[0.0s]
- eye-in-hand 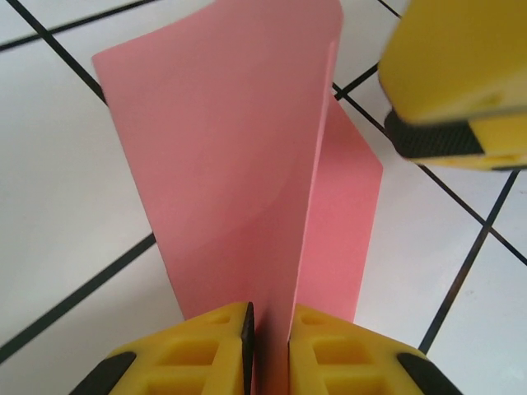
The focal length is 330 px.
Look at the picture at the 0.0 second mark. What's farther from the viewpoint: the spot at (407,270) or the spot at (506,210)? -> spot at (506,210)
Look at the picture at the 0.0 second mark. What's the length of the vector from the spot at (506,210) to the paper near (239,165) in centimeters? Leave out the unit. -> 14.7
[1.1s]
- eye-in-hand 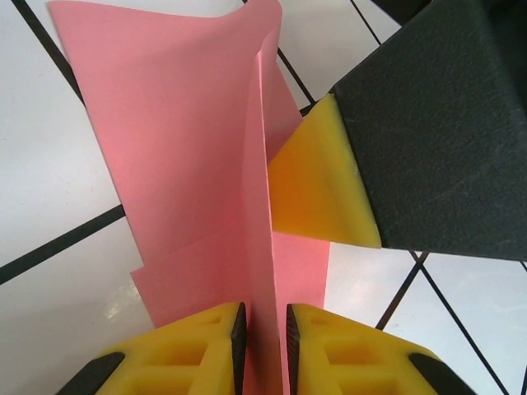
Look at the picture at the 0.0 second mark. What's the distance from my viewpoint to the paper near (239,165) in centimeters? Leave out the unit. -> 13.5
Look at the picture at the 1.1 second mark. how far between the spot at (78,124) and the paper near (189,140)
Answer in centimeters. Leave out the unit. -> 3.7
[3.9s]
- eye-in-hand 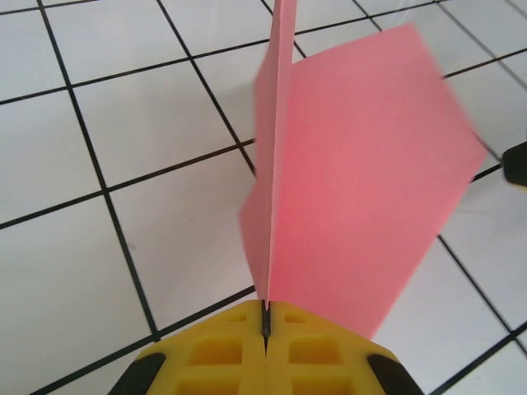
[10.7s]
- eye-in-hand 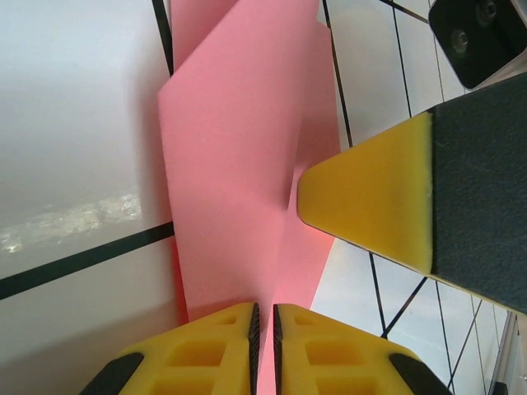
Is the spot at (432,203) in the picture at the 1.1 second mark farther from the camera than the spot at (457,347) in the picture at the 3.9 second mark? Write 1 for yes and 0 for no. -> 0
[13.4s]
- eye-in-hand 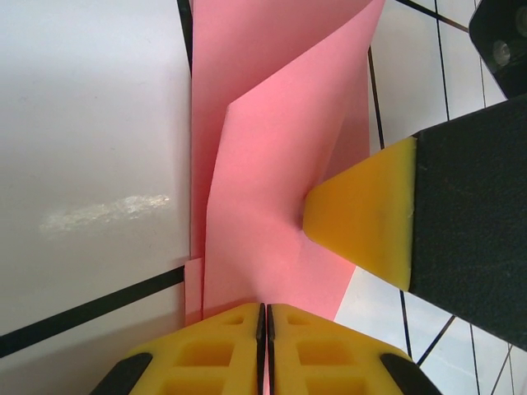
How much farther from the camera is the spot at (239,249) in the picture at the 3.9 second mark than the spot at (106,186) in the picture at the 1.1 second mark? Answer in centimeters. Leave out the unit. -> 10.7
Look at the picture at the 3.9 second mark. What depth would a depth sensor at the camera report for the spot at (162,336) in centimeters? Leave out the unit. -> 18.2
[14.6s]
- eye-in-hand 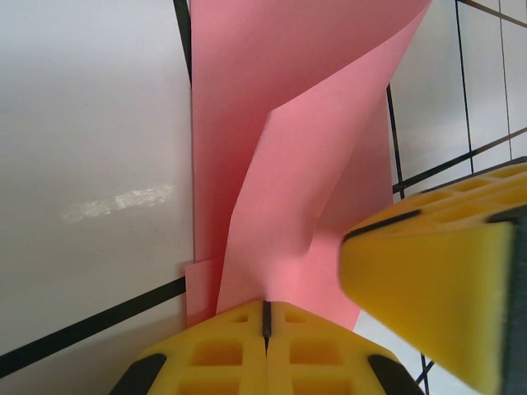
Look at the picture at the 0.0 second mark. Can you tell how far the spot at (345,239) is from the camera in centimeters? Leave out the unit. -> 13.6
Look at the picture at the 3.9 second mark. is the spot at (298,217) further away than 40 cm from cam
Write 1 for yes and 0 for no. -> 0
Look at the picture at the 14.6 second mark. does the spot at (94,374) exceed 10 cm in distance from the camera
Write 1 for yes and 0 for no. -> 0
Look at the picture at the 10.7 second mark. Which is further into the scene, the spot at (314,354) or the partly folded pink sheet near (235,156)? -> partly folded pink sheet near (235,156)
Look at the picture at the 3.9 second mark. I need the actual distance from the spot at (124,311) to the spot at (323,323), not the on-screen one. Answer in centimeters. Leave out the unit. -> 14.7
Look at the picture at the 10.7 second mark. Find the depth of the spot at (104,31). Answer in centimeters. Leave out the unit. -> 8.3
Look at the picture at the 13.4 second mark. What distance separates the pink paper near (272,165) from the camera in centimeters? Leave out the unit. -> 10.6
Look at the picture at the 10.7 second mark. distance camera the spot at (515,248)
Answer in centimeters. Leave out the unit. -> 6.4
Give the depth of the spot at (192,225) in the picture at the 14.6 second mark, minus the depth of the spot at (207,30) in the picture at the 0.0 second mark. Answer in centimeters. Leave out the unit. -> -8.2
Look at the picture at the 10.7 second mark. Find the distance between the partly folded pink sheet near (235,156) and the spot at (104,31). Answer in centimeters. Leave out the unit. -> 4.7
